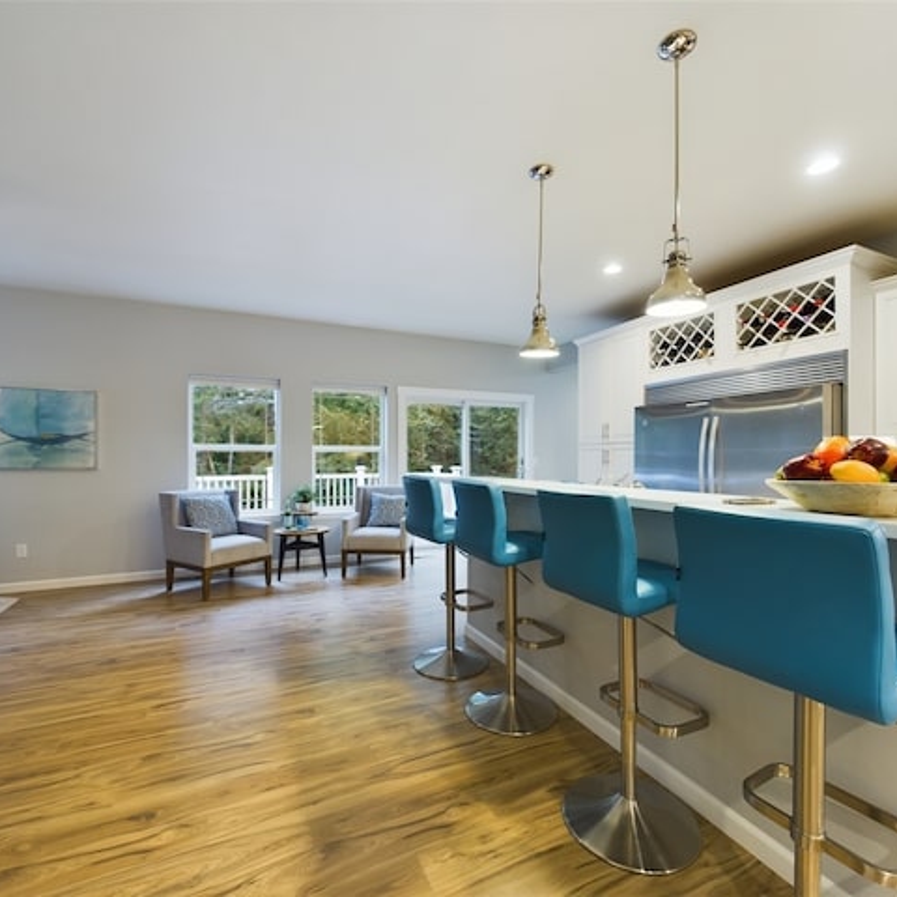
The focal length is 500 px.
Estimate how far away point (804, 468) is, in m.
1.243
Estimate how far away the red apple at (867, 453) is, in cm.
118.8
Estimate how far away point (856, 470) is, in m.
1.137
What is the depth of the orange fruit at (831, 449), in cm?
124.3
